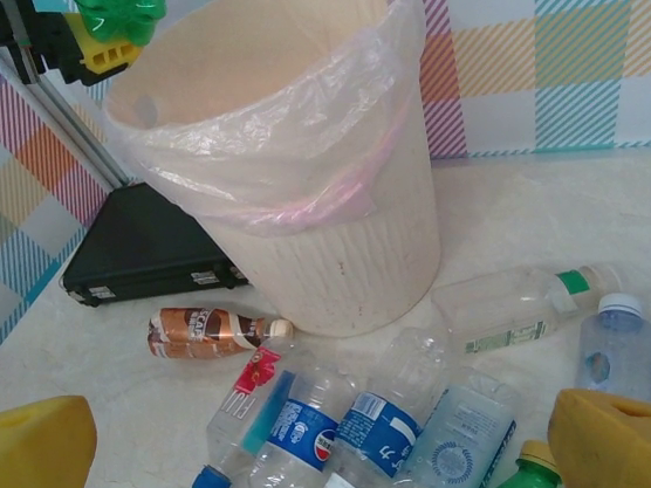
Query: Work out which of the bin at pixel (342, 255) and the point at (646, 105) is closer to the camera.
Result: The bin at pixel (342, 255)
Query: Work out which of the point at (211, 57) and the point at (59, 39) is closer to the camera.
Result: The point at (59, 39)
Query: Work out which of the point at (15, 369) and the point at (45, 446) is closer to the camera.
Result: The point at (45, 446)
Query: Work out which of the point at (395, 4) and the point at (588, 150) is closer to the camera.
Result: The point at (395, 4)
